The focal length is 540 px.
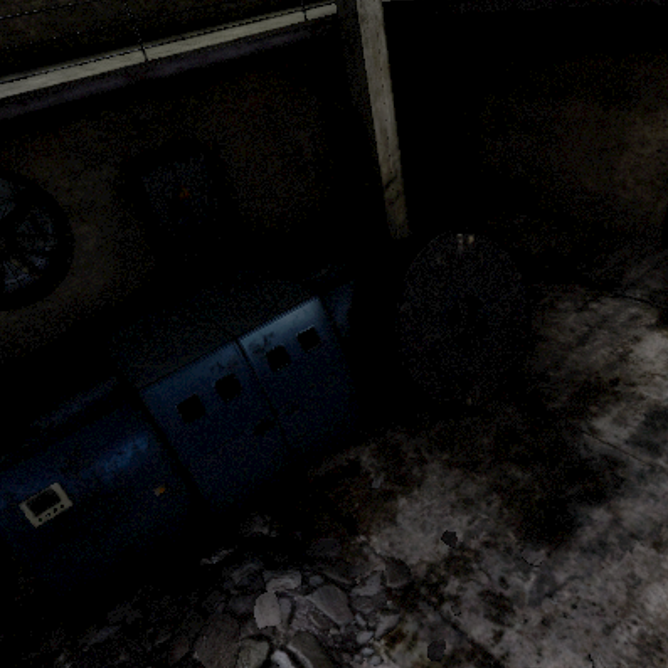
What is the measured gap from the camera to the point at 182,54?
23.4 ft

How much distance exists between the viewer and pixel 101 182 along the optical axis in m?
9.46

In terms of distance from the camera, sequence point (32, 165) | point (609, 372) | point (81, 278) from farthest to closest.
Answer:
1. point (81, 278)
2. point (32, 165)
3. point (609, 372)

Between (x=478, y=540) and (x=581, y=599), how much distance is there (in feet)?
3.45

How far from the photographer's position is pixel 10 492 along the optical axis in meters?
4.77

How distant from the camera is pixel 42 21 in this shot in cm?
831

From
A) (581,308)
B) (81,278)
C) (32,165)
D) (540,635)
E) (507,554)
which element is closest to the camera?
(540,635)

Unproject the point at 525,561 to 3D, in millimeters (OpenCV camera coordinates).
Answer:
(1828, 2164, 4841)

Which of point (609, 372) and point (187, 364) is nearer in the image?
point (187, 364)

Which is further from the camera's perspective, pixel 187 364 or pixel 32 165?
pixel 32 165

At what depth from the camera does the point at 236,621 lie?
14.8 feet

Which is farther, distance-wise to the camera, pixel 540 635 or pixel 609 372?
pixel 609 372

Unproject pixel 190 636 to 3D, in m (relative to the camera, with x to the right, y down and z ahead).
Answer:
(-1.22, 2.64, 4.64)

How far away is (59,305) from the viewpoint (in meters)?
9.72

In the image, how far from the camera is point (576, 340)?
7336 mm

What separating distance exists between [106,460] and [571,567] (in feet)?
14.5

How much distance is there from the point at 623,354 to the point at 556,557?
10.9 feet

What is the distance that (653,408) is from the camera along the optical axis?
6049mm

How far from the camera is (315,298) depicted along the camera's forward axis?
6.03 meters

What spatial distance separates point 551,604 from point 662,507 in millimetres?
1591

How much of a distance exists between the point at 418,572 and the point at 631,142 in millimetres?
7817

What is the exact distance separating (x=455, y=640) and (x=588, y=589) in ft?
4.20

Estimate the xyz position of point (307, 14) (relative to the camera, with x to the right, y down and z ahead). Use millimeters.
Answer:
(-368, -4897, 8711)
